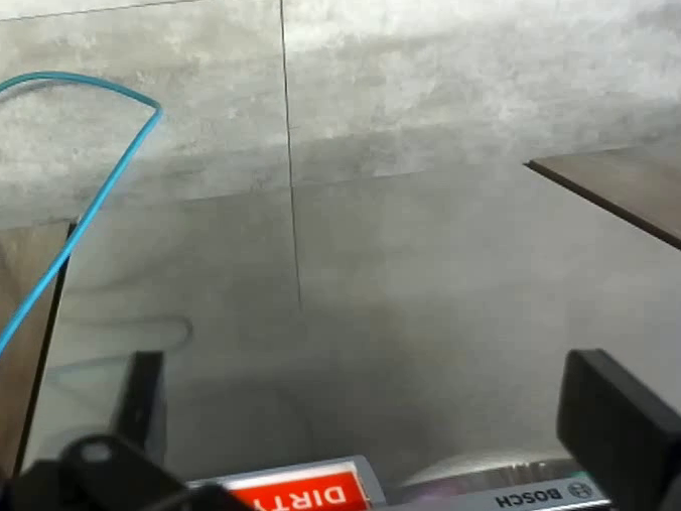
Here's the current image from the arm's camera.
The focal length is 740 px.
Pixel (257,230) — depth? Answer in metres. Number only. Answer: 0.819
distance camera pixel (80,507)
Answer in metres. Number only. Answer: 0.103
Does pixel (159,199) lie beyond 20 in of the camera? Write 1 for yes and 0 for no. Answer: 1
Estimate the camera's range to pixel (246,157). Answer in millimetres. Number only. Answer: 1013
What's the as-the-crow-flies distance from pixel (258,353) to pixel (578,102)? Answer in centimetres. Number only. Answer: 70.6
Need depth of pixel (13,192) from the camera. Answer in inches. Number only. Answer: 37.8
